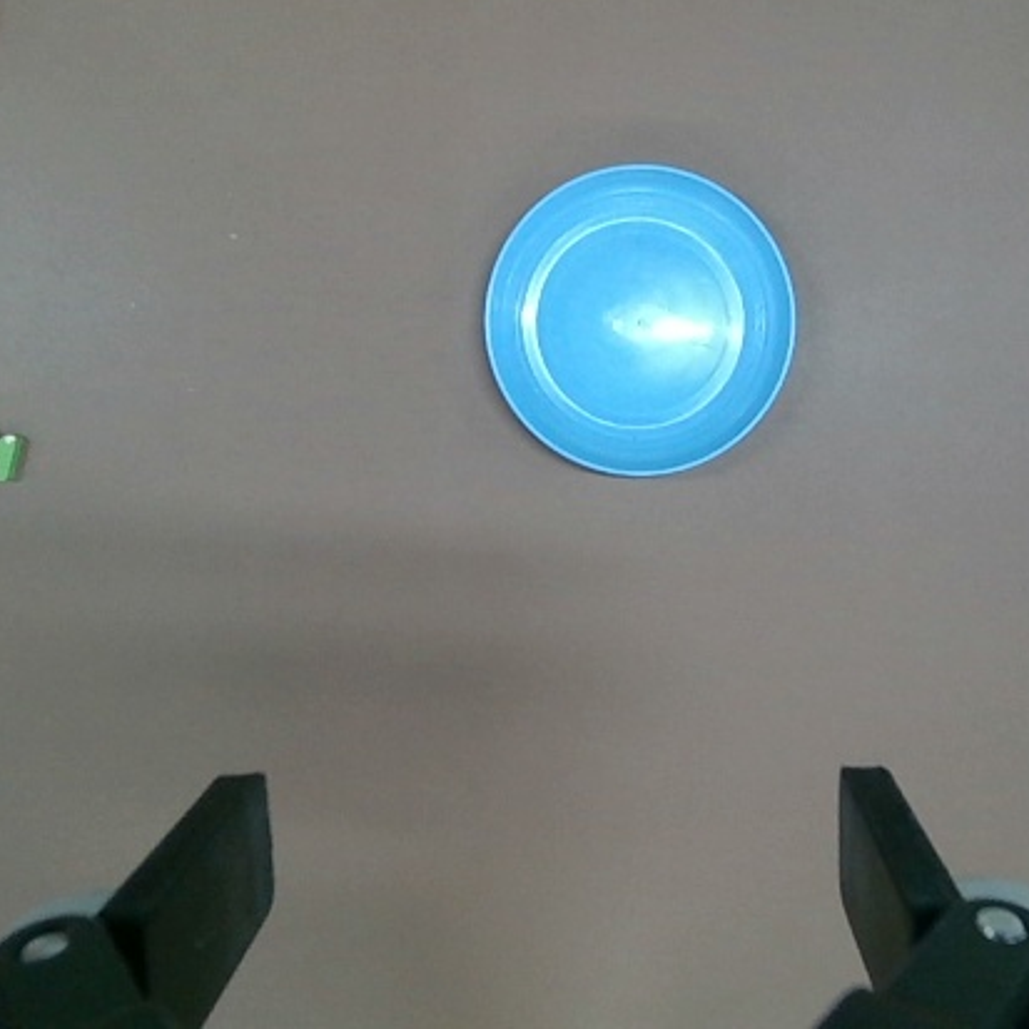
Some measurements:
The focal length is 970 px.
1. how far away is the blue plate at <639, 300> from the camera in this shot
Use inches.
24.8 inches
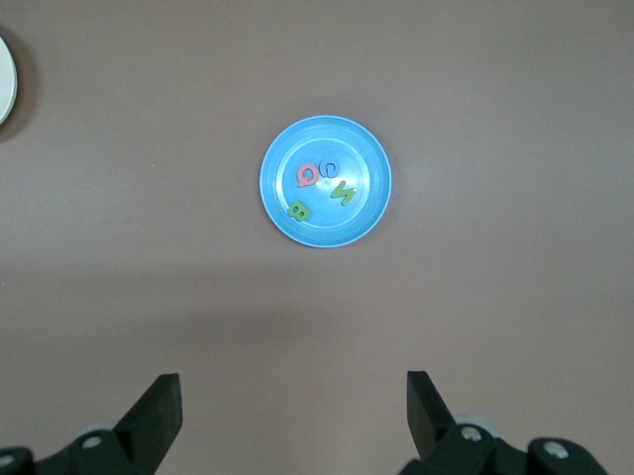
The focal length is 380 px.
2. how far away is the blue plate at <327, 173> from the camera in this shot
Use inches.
23.3 inches
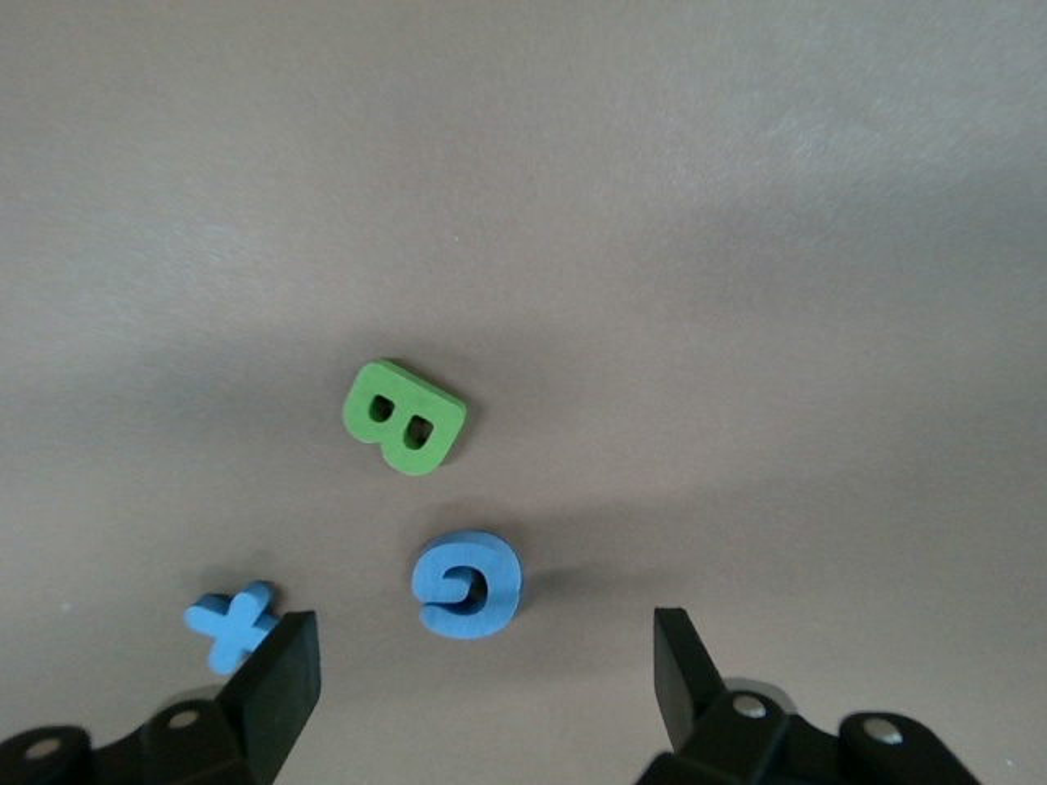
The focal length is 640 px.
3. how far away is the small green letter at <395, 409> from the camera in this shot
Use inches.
6.8 inches
